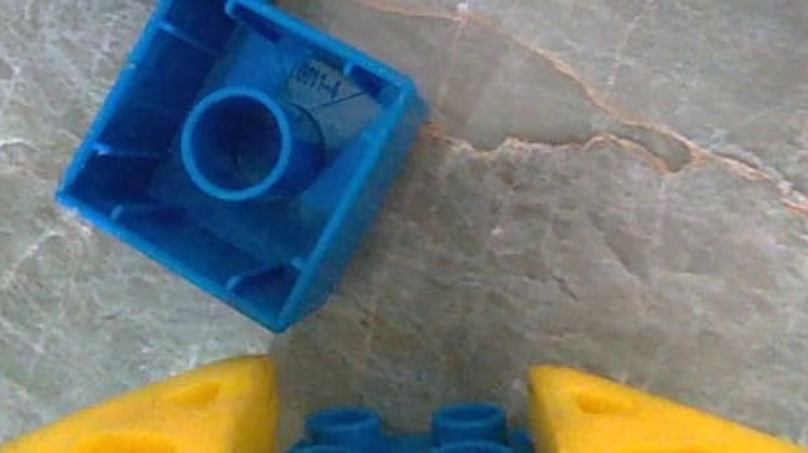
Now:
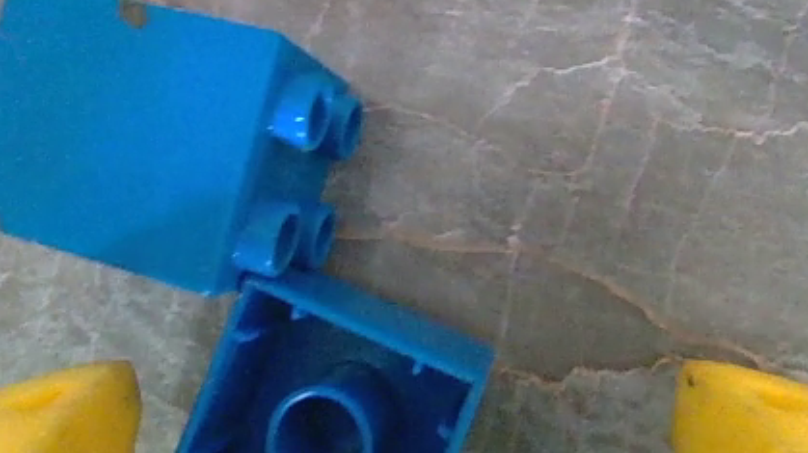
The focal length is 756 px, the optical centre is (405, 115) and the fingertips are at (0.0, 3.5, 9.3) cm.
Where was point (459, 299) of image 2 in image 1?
[400, 60]
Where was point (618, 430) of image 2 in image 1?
[543, 203]
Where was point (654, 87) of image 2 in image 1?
out of view
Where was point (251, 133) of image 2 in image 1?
out of view
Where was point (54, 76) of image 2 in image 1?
out of view
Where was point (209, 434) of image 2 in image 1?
[122, 132]
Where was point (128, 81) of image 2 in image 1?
out of view
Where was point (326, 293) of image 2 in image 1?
[263, 0]
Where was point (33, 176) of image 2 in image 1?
out of view
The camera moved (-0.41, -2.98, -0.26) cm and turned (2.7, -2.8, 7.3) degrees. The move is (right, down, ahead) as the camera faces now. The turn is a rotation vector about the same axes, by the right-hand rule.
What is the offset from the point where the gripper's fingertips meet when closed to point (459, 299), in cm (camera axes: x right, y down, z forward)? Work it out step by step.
Match in image 1: (400, 60)
Lens distortion: small
Without the rotation = (400, 60) rotated by (-2.7, 2.8, -7.3) degrees = (432, 94)
Disparity in y = 94 - 299 = -205 px
Pixels from centre = 94 - 115 = -21 px
Depth = (focal length · move down - pixels from centre · move ahead) / disparity = (756 · (-2.98) - (-21) · (-0.26)) / (-205) = (-2252.88 - 5.46) / (-205) = -2258.34 / (-205) = 11.0 cm
Right of the camera = (x - centre x) · depth / focal length = (459 - 405) · 11.0 / 756 = 0.8 cm
Down from the camera = (y - centre y) · depth / focal length = (299 - 115) · 11.0 / 756 = 2.7 cm
From the fingertips = (right, down, depth) - fingertips = (0.8, 2.7, 11.0) - (0.0, 3.5, 9.3) = (0.8, -0.8, 1.7) cm
Is that point where the fingertips would close? no
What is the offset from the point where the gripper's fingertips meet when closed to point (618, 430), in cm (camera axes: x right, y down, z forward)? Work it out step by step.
Match in image 1: (543, 203)
Lens distortion: small
Without the rotation = (543, 203) rotated by (-2.7, 2.8, -7.3) degrees = (595, 219)
Disparity in y = 219 - 430 = -211 px
Pixels from centre = 219 - 115 = 104 px
Depth = (focal length · move down - pixels from centre · move ahead) / disparity = (756 · (-2.98) - 104 · (-0.26)) / (-211) = (-2252.88 - (-27.04)) / (-211) = -2225.84 / (-211) = 10.5 cm
Right of the camera = (x - centre x) · depth / focal length = (618 - 405) · 10.5 / 756 = 3.0 cm
Down from the camera = (y - centre y) · depth / focal length = (430 - 115) · 10.5 / 756 = 4.4 cm
From the fingertips = (right, down, depth) - fingertips = (3.0, 4.4, 10.5) - (0.0, 3.5, 9.3) = (3.0, 0.9, 1.2) cm
Is that point where the fingertips would close? maybe
